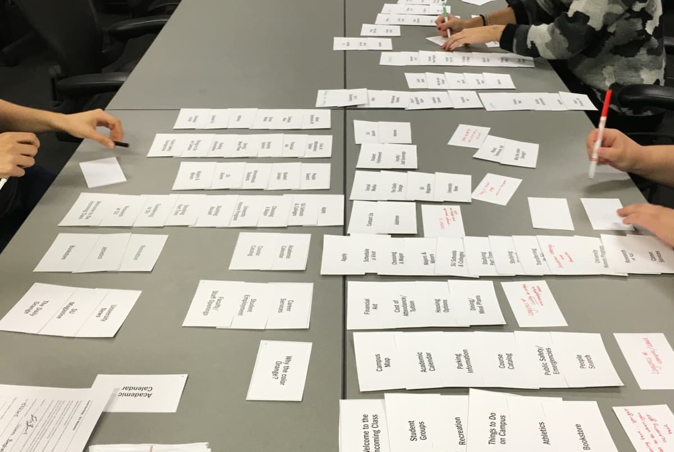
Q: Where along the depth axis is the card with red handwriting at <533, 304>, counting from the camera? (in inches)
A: Around 30.0 in.
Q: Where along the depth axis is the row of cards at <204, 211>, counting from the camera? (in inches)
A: Around 35.1 in.
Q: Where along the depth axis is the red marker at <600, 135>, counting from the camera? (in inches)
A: Around 36.5 in.
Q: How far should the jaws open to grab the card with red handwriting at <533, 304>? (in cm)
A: Approximately 6.1 cm.
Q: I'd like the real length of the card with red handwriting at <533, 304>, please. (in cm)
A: Approximately 9.4 cm.
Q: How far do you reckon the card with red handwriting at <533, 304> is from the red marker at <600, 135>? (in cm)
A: Roughly 31.9 cm.
